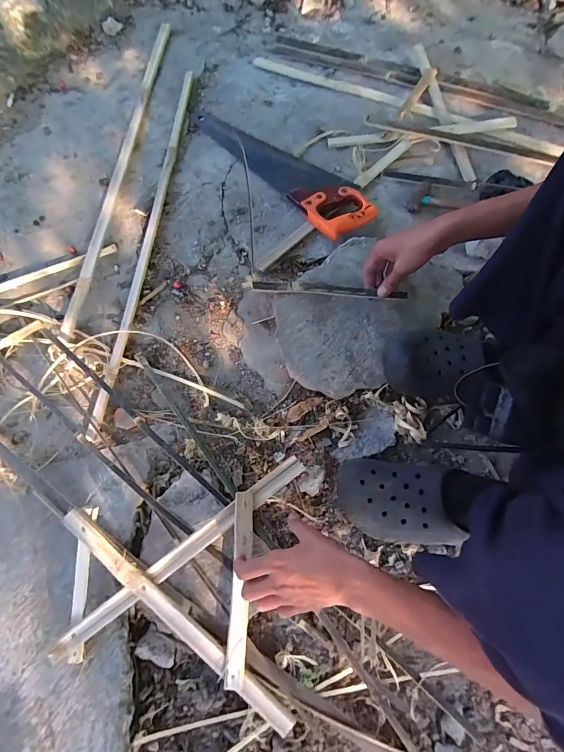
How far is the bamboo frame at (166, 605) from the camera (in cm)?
53.5
